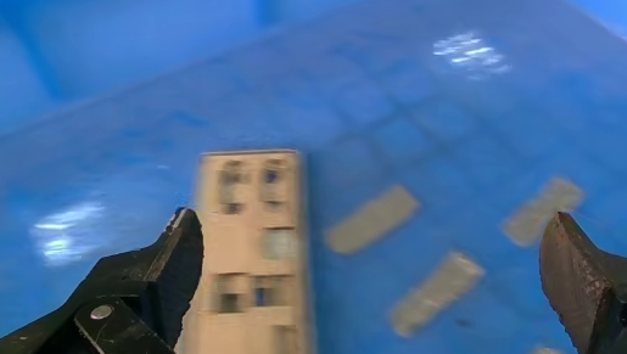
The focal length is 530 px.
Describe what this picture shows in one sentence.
Two dark gripper fingers reach over a blue surface where a beige block with cutouts and several small greyish rectangular pieces are lying.
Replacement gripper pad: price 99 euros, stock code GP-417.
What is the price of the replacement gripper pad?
The replacement gripper pad costs 99 euros.
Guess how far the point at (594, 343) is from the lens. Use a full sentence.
The estimated depth of the point at (594, 343) from the camera is 120 millimetres.
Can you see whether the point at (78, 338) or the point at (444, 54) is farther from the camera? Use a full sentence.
Of the point at (78, 338) and the point at (444, 54), the camera is farther from the point at (444, 54).
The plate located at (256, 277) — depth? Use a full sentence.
The plate located at (256, 277) lies at roughly 220 millimetres from the camera.
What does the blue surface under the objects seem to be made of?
It seems to be made of plastic.
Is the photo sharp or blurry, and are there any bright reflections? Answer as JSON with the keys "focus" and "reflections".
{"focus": "blurry", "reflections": true}
